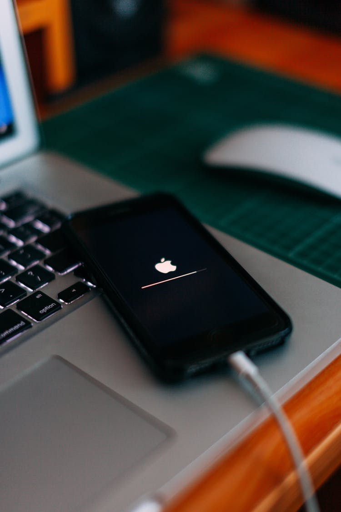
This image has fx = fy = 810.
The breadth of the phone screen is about 53 millimeters.
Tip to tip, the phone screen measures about 102 millimeters.
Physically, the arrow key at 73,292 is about 16 millimeters in length.
